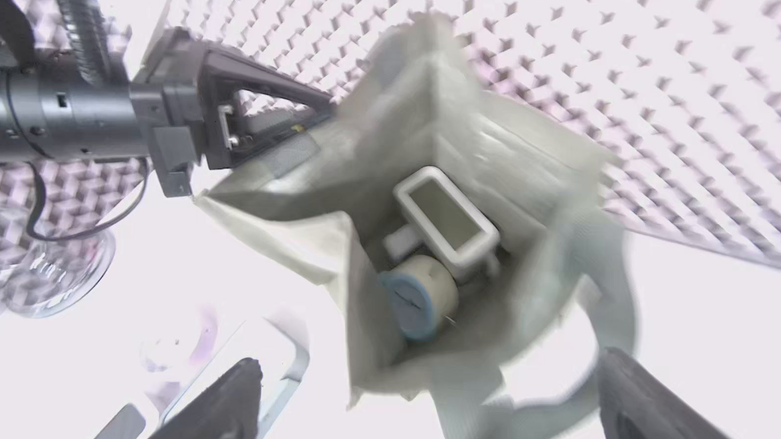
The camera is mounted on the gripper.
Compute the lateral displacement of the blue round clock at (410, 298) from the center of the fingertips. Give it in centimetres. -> right 1.8 centimetres
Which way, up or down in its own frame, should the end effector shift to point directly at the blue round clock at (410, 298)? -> down
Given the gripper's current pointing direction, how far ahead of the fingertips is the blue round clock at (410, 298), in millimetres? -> 209 millimetres
